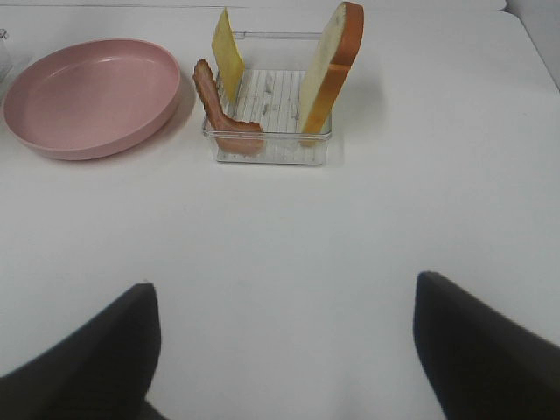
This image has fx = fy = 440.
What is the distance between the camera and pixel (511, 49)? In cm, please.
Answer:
58.9 cm
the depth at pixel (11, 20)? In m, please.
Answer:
0.673 m
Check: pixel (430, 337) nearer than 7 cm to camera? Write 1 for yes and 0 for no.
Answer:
0
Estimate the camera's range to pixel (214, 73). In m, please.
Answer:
0.576 m
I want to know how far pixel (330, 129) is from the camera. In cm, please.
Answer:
44.6 cm
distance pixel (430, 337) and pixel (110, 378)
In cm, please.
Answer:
7.4 cm
